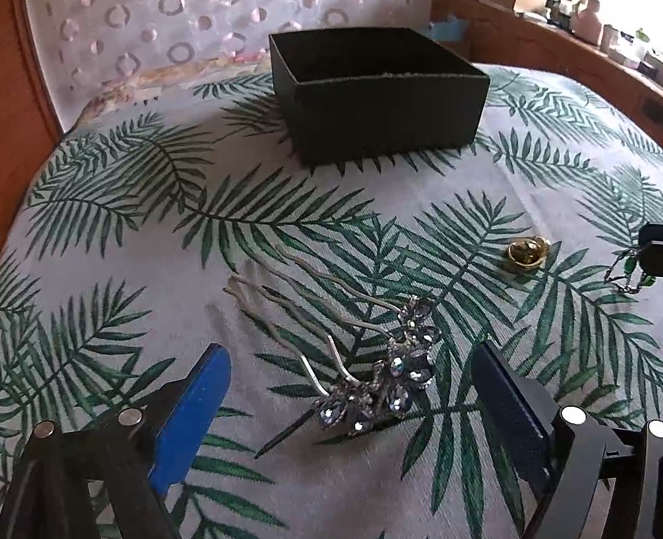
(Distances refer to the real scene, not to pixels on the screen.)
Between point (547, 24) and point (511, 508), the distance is 192 cm.
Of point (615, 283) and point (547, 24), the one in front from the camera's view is point (615, 283).
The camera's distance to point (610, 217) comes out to 18 cm.
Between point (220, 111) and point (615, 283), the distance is 32 cm.
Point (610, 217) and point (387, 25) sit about 215 cm from each other.
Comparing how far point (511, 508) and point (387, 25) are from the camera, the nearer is point (511, 508).
